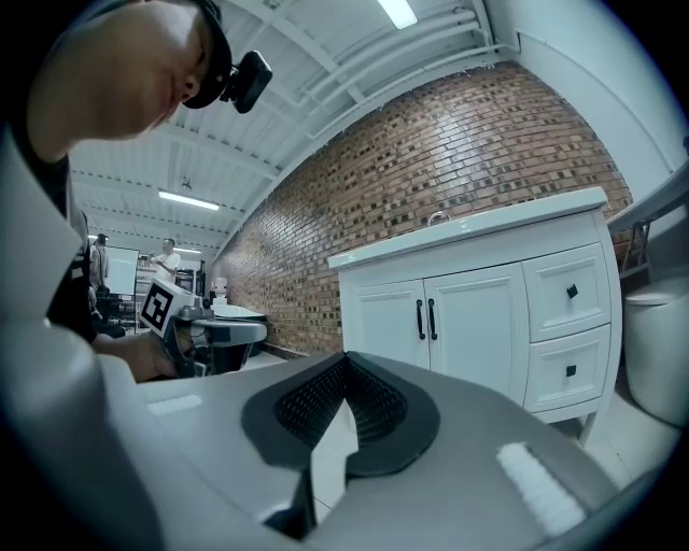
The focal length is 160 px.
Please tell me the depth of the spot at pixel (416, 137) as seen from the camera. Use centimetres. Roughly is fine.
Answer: Around 97 cm
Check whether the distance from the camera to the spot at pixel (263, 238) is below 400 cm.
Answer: Yes
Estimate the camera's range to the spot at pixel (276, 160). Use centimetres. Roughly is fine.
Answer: Around 207 cm
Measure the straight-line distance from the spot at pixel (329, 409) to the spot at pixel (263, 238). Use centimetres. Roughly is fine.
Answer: Around 286 cm
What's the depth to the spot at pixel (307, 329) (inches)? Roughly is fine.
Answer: Around 63 in
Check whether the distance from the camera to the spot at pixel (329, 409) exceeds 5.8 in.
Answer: No
